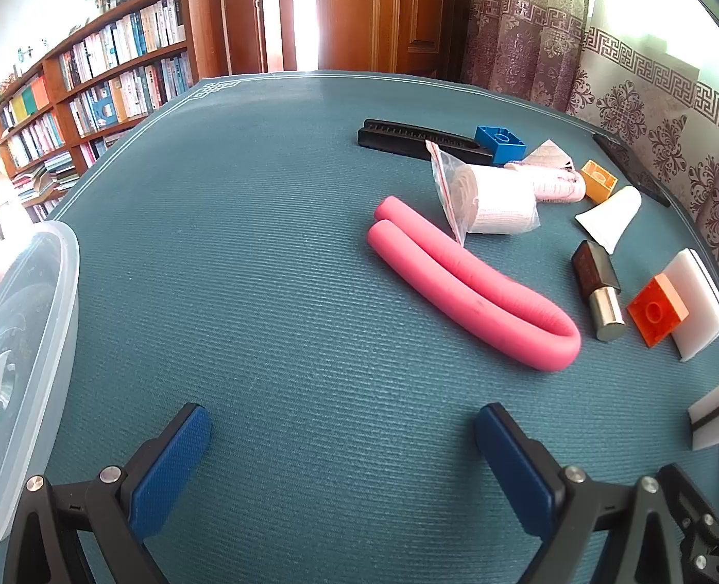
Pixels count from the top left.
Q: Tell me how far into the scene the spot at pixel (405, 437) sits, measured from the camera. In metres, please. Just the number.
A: 0.103
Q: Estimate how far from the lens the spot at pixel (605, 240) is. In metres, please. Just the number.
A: 0.175
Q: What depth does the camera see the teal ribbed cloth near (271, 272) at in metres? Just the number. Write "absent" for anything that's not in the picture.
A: 0.146
